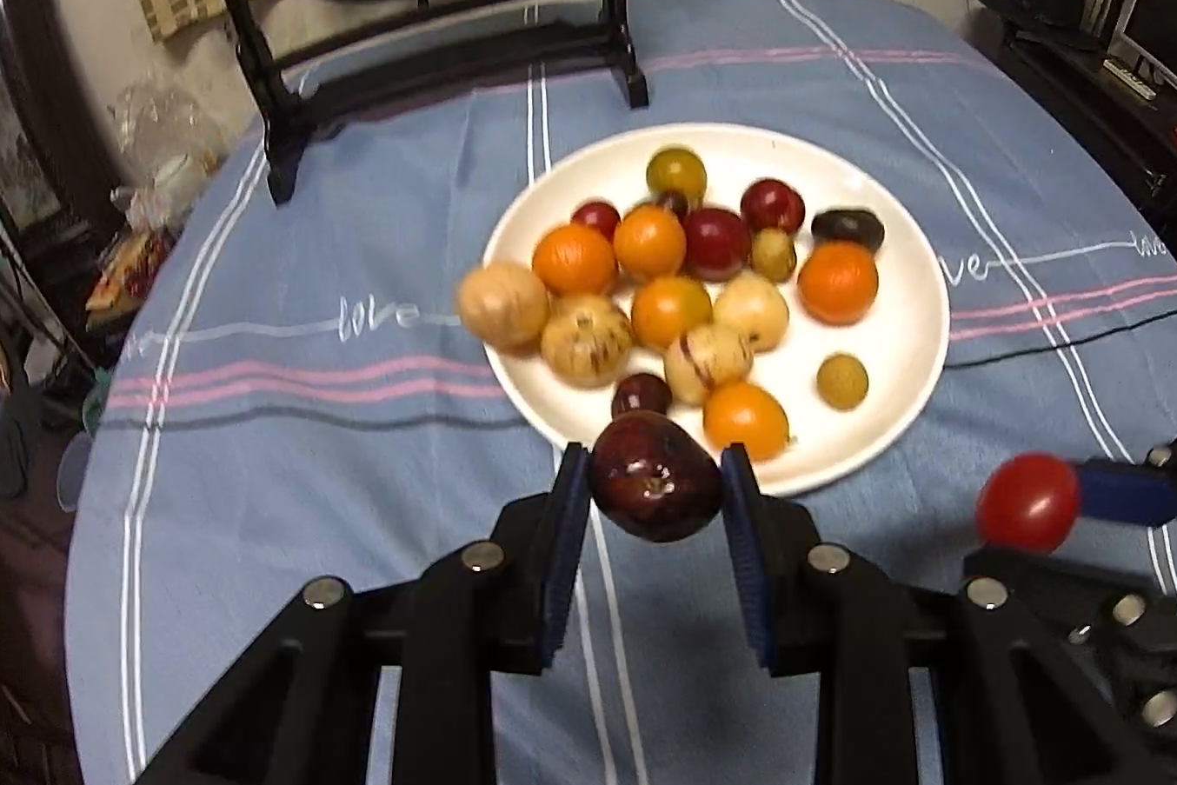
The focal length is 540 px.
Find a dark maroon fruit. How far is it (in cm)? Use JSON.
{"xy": [654, 478], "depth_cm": 10.4}
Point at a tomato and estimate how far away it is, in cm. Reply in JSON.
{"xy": [1027, 502], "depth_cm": 10.3}
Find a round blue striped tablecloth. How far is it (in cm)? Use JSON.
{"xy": [323, 465], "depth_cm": 23.7}
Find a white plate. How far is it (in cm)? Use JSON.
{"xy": [910, 256], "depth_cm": 28.9}
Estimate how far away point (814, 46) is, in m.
0.479
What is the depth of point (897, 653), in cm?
5.4
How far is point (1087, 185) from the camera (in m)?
0.357
